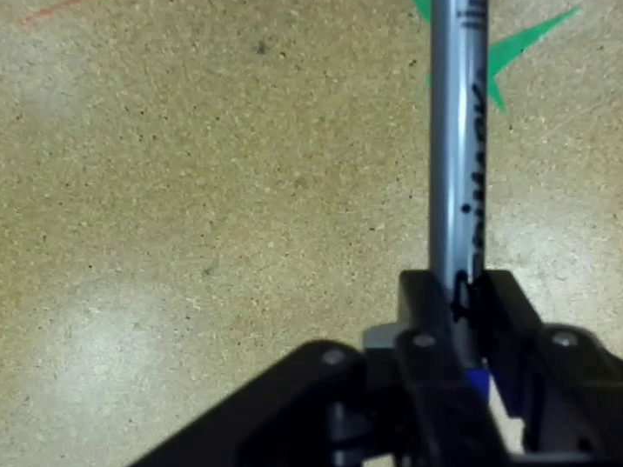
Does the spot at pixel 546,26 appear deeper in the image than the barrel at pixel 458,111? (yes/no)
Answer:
Yes
